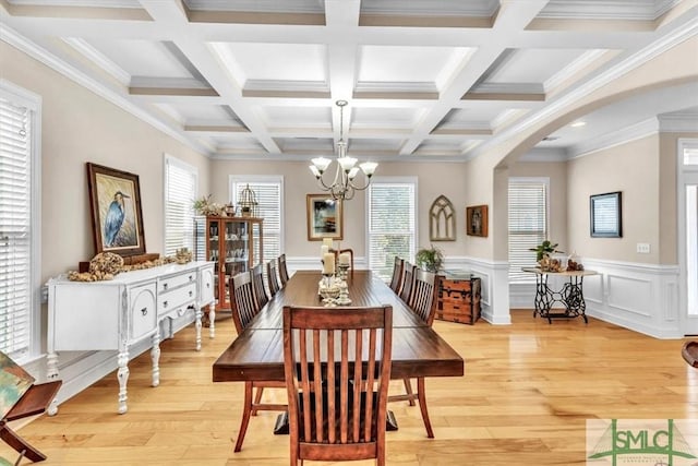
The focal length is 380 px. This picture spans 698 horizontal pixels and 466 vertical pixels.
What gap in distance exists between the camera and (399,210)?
6438 millimetres

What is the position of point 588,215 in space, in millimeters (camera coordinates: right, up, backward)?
(3656, 267, -5797)

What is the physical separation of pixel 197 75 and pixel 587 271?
575cm

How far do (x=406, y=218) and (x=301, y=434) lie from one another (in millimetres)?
5122

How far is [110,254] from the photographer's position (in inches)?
117

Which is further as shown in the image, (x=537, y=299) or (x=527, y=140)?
(x=537, y=299)

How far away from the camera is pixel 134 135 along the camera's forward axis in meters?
3.94

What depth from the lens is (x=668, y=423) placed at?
2.60 m

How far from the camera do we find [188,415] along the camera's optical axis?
8.87ft

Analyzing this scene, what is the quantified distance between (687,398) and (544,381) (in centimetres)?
100

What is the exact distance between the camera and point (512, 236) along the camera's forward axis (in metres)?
6.36

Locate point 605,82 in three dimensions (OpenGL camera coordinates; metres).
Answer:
(2.11, 1.24, -3.12)

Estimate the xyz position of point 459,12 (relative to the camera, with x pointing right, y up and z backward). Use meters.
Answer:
(0.70, 1.39, -2.39)

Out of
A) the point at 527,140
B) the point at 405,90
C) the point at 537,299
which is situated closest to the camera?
the point at 405,90

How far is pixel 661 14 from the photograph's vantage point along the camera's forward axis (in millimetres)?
2371

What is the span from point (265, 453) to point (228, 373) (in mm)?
1067

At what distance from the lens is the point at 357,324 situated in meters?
1.41

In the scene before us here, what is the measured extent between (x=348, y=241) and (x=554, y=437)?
4350mm

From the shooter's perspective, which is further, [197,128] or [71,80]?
[197,128]

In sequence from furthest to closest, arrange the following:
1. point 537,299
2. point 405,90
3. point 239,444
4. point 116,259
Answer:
point 537,299 → point 405,90 → point 116,259 → point 239,444

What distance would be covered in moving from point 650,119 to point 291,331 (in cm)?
530

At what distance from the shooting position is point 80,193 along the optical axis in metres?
3.09

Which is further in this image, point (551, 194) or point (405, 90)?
point (551, 194)
